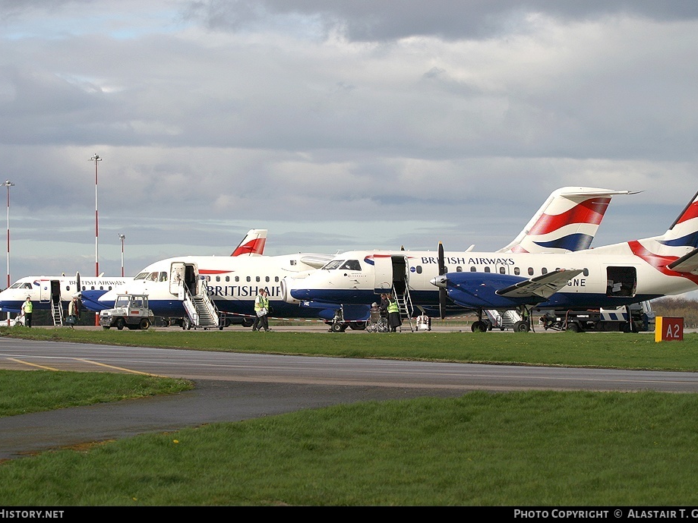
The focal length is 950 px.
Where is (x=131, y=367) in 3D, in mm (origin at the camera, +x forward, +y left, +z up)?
(24518, 5576, -2730)

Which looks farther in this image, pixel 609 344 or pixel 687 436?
pixel 609 344

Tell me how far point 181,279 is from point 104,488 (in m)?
49.6

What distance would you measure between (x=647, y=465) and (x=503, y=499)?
232cm

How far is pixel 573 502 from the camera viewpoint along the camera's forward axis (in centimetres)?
858

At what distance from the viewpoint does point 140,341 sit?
127ft

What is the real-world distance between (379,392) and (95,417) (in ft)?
17.9

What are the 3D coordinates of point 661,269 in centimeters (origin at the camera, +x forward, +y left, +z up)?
(5183, -1707, -42)

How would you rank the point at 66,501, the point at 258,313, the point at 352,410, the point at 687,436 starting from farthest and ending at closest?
1. the point at 258,313
2. the point at 352,410
3. the point at 687,436
4. the point at 66,501

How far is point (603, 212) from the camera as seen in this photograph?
190 feet

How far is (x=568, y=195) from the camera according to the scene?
5701 centimetres

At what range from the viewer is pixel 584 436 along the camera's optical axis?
1225cm

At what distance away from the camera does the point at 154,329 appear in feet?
188

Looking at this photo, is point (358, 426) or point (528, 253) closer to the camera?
point (358, 426)

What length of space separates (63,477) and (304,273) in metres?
48.1

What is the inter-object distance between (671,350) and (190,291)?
34.1 metres

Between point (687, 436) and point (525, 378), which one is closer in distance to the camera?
point (687, 436)

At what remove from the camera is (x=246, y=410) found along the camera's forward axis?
1564cm

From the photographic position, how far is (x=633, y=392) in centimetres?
1710

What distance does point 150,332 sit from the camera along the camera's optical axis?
49.8 metres

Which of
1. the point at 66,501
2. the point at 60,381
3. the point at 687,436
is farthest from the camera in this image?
the point at 60,381

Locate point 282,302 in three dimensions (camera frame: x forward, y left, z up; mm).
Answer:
(59094, 4097, -2544)

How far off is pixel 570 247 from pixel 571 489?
1979 inches
